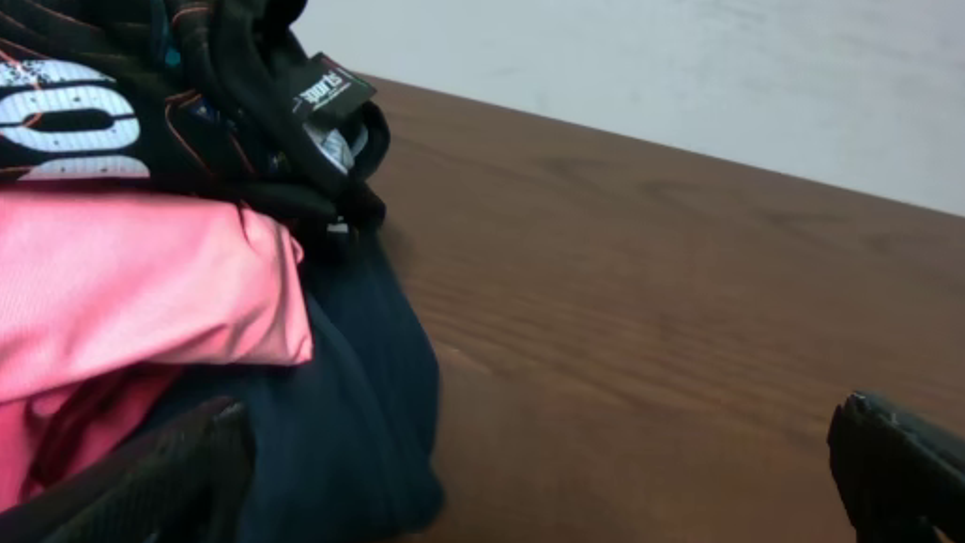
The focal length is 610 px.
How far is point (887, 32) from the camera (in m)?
0.54
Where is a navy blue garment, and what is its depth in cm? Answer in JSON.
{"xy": [342, 410], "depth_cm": 22.5}
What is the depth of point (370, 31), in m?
0.59
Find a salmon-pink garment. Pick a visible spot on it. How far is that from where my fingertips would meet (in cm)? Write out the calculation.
Where the fingertips would meet: at (538, 427), depth: about 9.5 cm
Salmon-pink garment: at (100, 282), depth: about 16.8 cm
Ahead = object depth - fingertip depth = 16.8 - 9.5 = 7.3 cm
Right of the fingertips: about -12.3 cm
Down from the fingertips: about -1.4 cm
Total distance = sqrt(ahead^2 + right^2 + down^2) = sqrt(7.3^2 + (-12.3)^2 + (-1.4)^2) = 14.4 cm
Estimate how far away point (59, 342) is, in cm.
15.7
